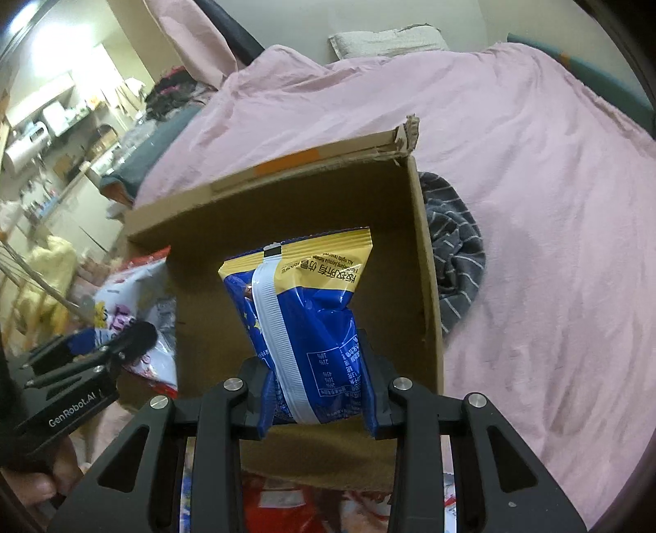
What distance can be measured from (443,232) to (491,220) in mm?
94

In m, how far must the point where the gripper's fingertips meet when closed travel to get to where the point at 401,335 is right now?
0.09

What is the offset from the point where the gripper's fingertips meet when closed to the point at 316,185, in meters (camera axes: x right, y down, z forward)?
(-0.002, -0.093, 0.028)

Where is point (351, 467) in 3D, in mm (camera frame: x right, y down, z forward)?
(20, 115, 116)

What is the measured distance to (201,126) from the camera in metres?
0.51

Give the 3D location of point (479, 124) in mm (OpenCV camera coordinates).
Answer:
(300, -276, 338)

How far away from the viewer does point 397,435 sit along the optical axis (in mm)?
63

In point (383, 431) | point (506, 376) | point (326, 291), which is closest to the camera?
point (383, 431)

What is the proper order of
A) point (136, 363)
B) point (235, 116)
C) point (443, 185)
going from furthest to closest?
point (235, 116) → point (443, 185) → point (136, 363)

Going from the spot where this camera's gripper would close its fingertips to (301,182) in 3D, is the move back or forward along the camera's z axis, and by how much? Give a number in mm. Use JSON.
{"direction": "forward", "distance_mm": 24}

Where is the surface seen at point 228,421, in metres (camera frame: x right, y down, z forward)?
(-0.026, 0.043, 0.060)

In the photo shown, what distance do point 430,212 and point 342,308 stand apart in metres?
0.17

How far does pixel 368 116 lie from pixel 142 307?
553mm

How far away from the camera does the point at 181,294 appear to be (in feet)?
0.92

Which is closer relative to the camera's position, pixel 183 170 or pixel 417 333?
pixel 417 333

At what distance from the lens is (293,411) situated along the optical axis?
9.3 centimetres

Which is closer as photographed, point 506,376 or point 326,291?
point 326,291

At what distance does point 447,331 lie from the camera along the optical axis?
195 millimetres

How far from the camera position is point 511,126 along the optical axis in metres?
0.30

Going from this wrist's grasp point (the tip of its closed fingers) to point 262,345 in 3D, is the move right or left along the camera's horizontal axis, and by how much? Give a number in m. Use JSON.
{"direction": "left", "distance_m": 0.022}

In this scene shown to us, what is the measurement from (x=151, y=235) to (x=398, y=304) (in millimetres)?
242

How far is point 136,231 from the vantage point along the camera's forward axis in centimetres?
20.7

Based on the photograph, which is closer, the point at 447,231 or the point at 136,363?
the point at 136,363

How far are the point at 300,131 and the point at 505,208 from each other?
18.77 inches

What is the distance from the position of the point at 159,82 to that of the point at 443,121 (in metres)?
1.06

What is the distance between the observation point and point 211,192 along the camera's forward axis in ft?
1.19

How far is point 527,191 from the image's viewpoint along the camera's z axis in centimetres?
23.3
